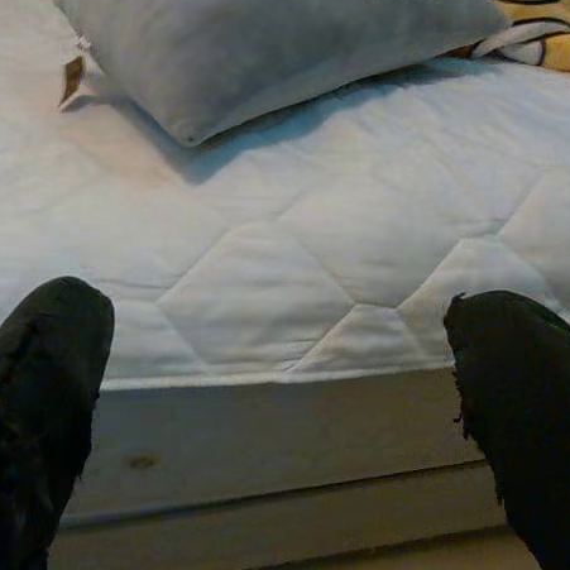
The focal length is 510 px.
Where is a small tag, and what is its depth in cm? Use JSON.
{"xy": [73, 70], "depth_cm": 49.3}
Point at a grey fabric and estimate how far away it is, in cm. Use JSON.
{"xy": [214, 46], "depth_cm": 39.6}
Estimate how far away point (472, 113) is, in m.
0.51
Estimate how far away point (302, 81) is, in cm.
45.2
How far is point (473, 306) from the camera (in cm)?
9.6
